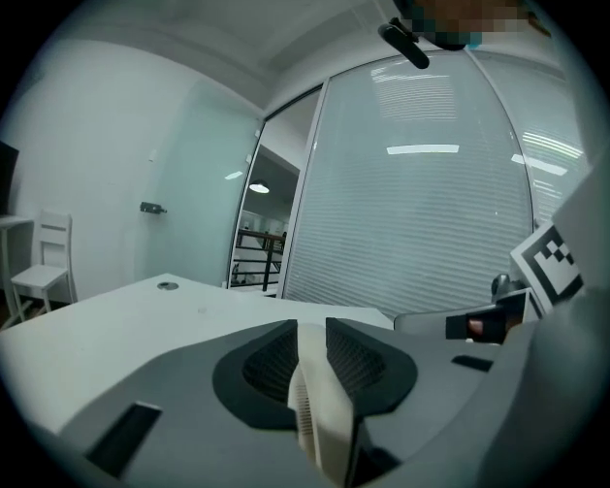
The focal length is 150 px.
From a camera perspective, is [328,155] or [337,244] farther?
[328,155]

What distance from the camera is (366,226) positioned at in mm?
562

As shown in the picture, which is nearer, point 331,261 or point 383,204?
point 383,204

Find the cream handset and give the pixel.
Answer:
(322,411)

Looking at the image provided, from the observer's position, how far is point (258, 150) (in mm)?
1763

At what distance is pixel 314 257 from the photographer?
2.346 ft

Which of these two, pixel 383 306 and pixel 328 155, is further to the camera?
pixel 328 155

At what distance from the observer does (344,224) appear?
0.626 m

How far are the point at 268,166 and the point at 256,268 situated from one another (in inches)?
74.81

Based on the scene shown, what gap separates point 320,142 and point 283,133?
1.441m

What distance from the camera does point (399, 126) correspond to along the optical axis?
47.8 centimetres

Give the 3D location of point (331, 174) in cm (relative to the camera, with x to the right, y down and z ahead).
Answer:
(13.4, -36.1, 70.1)

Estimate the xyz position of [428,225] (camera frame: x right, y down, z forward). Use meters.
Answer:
(0.423, -0.064, 0.410)

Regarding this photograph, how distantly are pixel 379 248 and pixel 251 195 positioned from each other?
10.327ft

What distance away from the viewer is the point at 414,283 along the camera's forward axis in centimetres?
42.0

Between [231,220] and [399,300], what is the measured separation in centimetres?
145.0

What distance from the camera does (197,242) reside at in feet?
3.694

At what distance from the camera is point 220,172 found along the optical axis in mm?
1169
